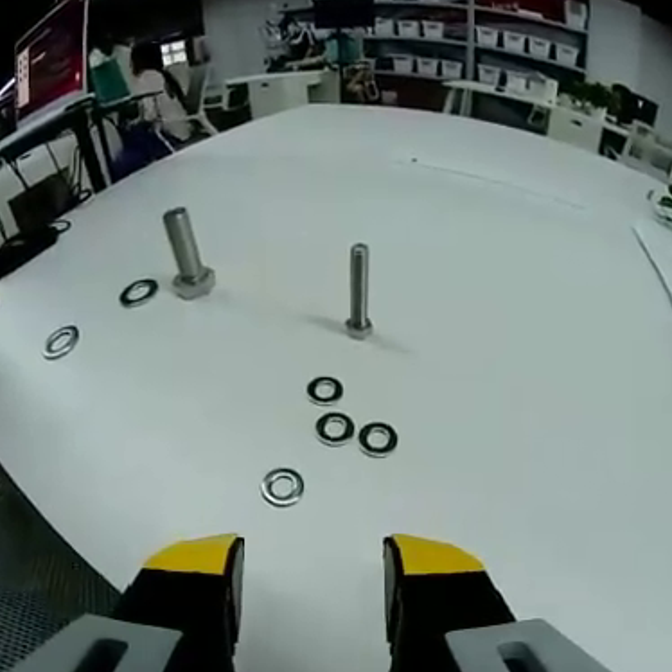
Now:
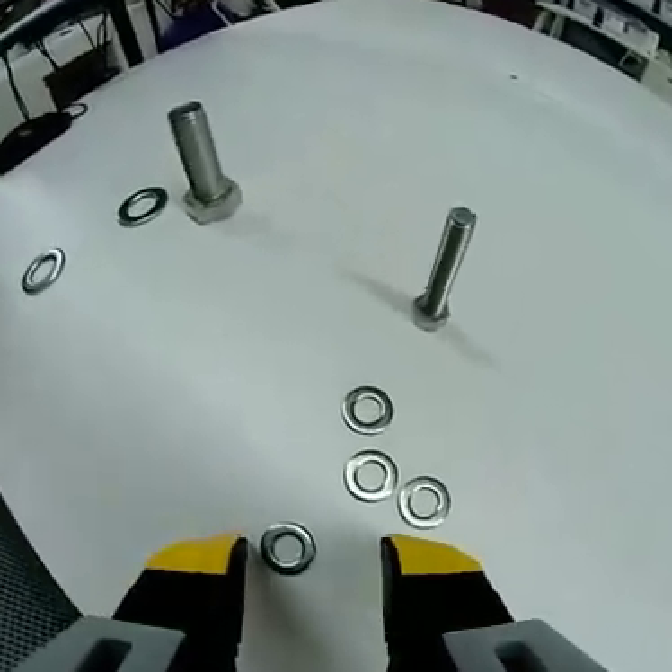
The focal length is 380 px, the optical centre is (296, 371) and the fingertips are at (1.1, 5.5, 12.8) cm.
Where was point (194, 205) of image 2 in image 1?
[181, 286]
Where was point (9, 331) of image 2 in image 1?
[35, 388]
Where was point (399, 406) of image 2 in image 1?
[346, 386]
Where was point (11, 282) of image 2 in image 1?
[32, 353]
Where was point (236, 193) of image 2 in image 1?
[211, 276]
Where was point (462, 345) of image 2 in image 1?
[387, 345]
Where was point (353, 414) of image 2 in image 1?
[314, 395]
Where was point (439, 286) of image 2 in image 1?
[358, 303]
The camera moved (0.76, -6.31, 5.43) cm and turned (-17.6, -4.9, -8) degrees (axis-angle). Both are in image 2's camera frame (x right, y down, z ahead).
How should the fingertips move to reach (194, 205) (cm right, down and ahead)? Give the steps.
Same point in image 1: (181, 286)
Lens distortion: too large to triangulate
Depth by eye ≈ 19.3 cm
Right of the camera ≈ -5.7 cm
Down from the camera ≈ -9.3 cm
Offset = (right, down, depth) - fingertips = (-5.7, -9.3, 19.3) - (1.1, 5.5, 12.8) = (-6.8, -14.8, 6.5) cm
Would closing now pinch that exact spot? no
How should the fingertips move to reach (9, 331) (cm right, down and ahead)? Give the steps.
Same point in image 1: (35, 388)
Lens distortion: noticeable, but triangulation still works here
Without the rotation = (35, 388) rotated by (17.6, 4.9, 8) degrees = (78, 237)
Disparity in y = 237 - 331 = -94 px
Pixels from centre = 237 - 371 = -134 px
Depth = (focal length · move down - pixels from centre · move ahead) / disparity = (380 · (-6.31) - (-134) · 5.43) / (-94) = (-2397.8 - (-727.62)) / (-94) = -1670.18 / (-94) = 17.8 cm
Right of the camera ≈ -17.1 cm
Down from the camera ≈ -2.4 cm
Offset = (right, down, depth) - fingertips = (-17.1, -2.4, 17.8) - (1.1, 5.5, 12.8) = (-18.2, -7.9, 5.0) cm
Would closing now pinch that exact spot? no
